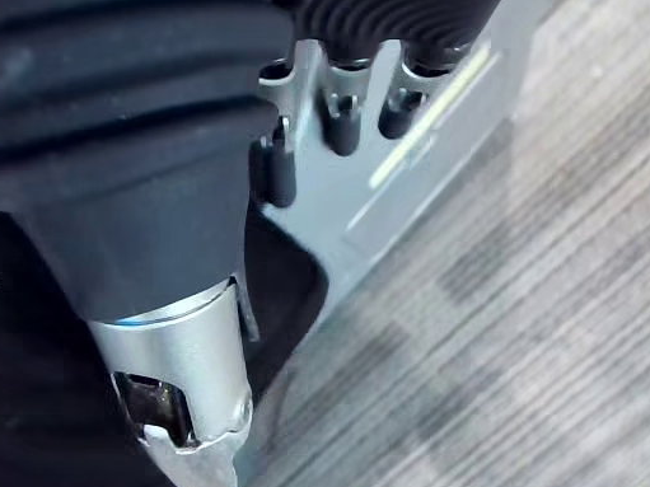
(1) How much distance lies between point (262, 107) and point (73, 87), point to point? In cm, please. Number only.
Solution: 2.6
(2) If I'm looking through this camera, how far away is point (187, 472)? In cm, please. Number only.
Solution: 7.8
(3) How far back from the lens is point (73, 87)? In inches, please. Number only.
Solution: 1.6
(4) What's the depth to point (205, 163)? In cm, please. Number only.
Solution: 5.4
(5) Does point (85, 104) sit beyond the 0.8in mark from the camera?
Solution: Yes
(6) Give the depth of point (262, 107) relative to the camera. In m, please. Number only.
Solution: 0.060
